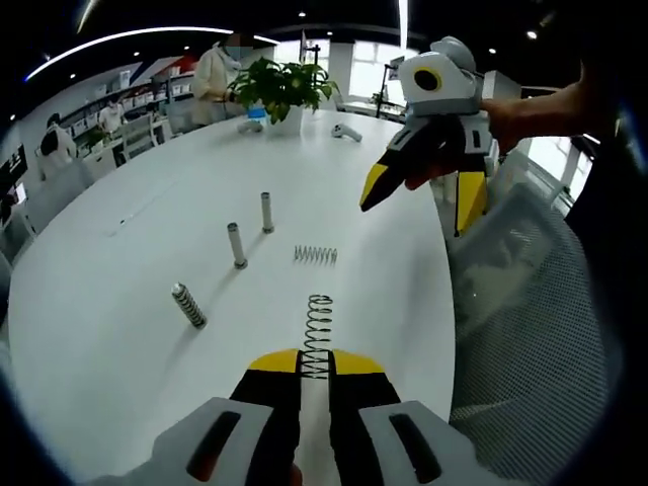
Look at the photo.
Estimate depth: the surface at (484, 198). 11.2 cm or so.
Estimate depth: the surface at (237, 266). 24.5 cm or so.
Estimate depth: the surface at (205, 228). 29.8 cm or so.
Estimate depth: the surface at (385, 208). 37.5 cm or so.
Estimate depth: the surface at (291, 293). 22.7 cm or so.
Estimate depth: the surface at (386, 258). 27.7 cm or so.
